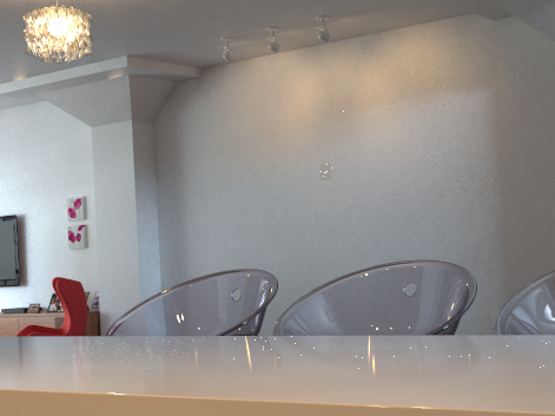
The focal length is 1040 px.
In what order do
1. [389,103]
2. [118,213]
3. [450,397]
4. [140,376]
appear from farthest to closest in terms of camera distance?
[118,213]
[389,103]
[140,376]
[450,397]

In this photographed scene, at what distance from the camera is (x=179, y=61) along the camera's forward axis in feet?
32.9

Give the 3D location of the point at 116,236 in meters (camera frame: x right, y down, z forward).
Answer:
(-1.64, 0.29, 10.75)

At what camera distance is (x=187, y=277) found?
1053 centimetres

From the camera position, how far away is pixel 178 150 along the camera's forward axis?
10.6 meters

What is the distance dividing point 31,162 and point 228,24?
435 centimetres

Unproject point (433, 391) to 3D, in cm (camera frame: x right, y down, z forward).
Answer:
(19, 23, 129)

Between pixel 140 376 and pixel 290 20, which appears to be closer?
pixel 140 376

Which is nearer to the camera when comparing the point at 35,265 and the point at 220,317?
the point at 220,317

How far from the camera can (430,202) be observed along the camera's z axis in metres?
8.80

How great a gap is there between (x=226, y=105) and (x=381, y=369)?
8.76 metres

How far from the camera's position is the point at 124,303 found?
420 inches

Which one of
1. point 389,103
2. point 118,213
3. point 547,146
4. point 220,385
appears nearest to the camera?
point 220,385

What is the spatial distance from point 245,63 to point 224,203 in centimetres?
137

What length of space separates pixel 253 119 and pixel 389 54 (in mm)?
1604

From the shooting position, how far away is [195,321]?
126 inches

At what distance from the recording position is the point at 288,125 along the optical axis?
976 centimetres

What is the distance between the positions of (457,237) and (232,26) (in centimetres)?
255

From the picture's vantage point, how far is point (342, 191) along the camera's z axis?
9364 millimetres

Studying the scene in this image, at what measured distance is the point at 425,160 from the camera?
8831mm

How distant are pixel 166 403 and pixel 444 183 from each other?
24.5 feet

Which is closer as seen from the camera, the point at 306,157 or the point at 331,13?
the point at 331,13

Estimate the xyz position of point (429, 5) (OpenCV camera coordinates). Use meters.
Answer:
(1.20, -1.60, 8.21)
